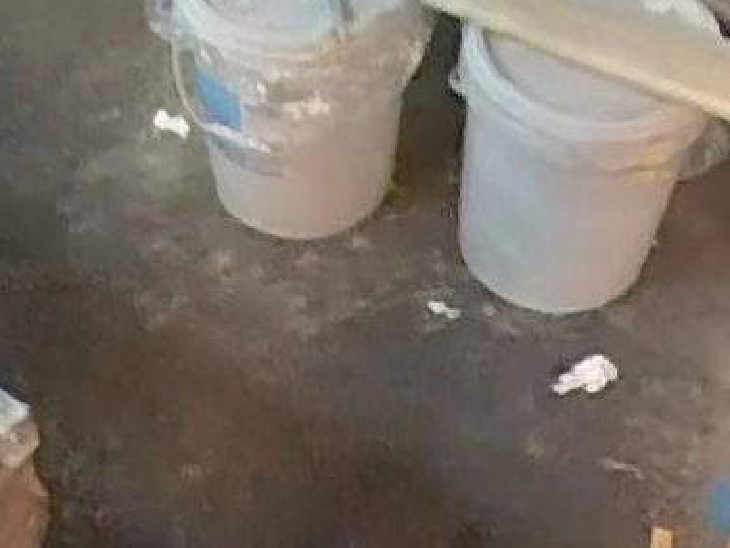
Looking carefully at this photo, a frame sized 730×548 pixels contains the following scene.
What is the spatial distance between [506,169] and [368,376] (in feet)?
1.061

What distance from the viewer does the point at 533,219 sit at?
4.601ft

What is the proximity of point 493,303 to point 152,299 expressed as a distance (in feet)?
1.404

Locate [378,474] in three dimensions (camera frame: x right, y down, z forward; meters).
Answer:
(0.015, 0.230, 1.423)

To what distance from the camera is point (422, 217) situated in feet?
5.233

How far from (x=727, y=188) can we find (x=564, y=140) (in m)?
0.294

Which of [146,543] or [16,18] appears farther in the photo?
[16,18]

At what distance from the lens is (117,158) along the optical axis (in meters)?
1.570

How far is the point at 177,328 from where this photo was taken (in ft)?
4.804

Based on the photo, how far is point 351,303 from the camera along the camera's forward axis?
60.65 inches

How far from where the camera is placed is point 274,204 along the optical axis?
5.016ft

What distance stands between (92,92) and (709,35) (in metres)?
0.789

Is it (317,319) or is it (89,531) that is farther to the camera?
(317,319)

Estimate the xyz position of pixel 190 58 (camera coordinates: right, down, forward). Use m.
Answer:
(-0.211, -0.261, 1.478)

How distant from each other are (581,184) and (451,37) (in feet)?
0.744

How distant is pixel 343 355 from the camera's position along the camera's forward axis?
4.912ft

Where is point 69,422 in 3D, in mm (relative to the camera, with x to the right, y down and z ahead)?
(-324, 163, 1355)

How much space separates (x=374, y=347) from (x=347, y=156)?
23.9 cm

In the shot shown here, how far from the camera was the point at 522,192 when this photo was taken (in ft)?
4.449

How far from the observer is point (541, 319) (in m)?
1.571

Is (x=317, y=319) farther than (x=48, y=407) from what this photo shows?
Yes
